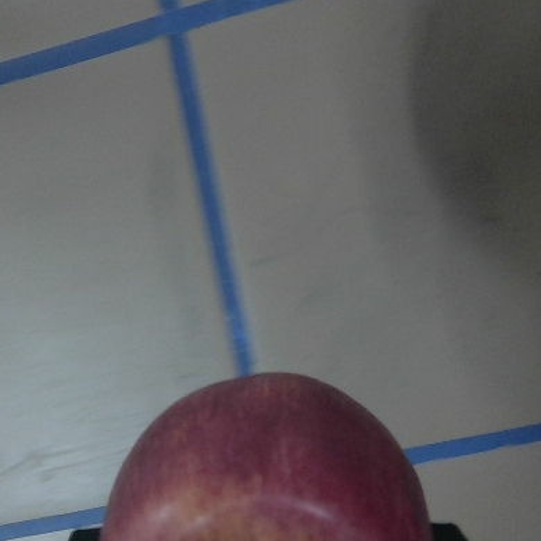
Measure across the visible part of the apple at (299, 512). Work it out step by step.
Real size: about 6.7 cm
Endpoints: (107, 512), (426, 512)
Size in the image = 426 - 107 = 319 px
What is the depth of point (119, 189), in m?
0.318
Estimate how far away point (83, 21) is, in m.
0.301
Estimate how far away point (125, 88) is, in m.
0.306
